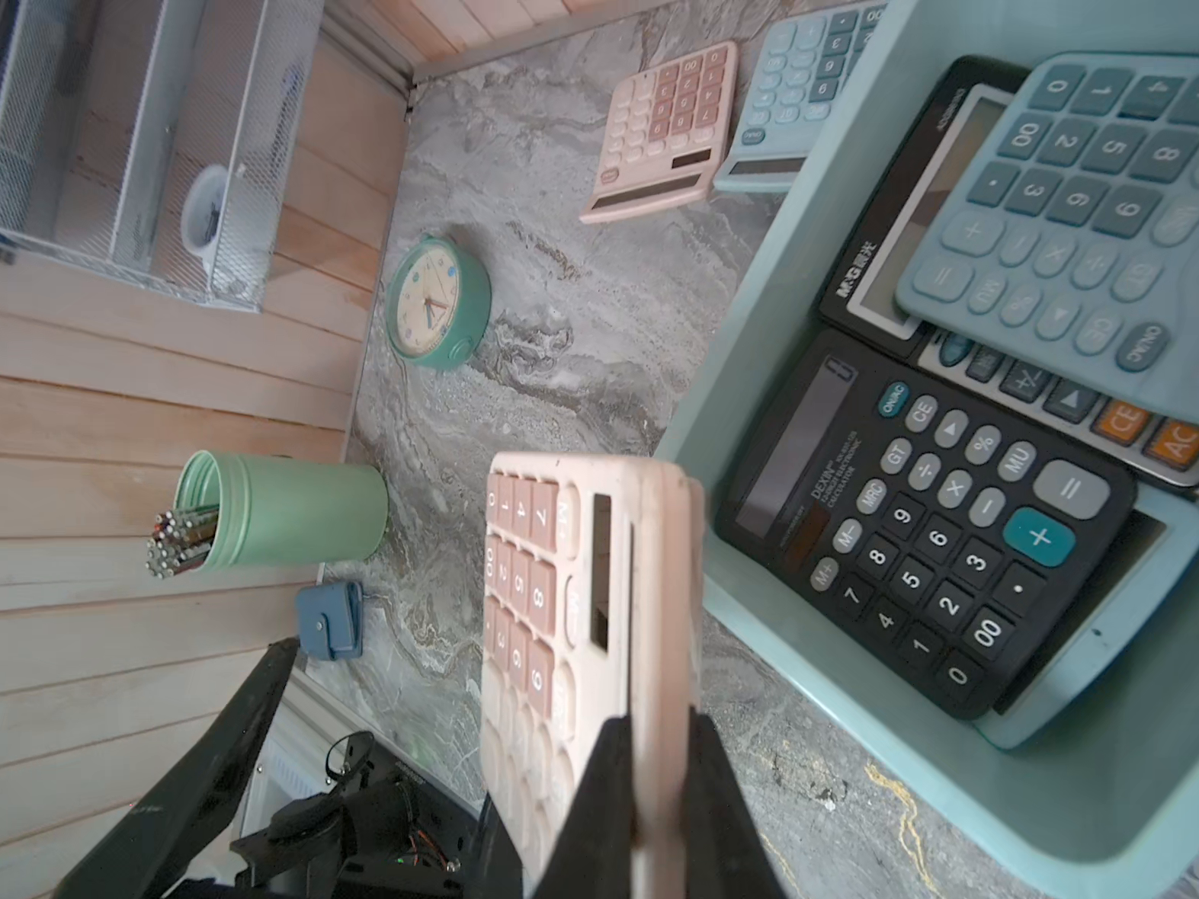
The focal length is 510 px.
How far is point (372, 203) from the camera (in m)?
0.664
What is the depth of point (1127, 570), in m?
0.203
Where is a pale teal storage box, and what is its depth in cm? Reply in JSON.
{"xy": [1099, 807], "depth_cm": 17.5}
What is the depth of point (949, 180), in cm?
24.5
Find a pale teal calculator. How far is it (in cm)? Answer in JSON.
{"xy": [1175, 230], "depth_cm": 19.1}
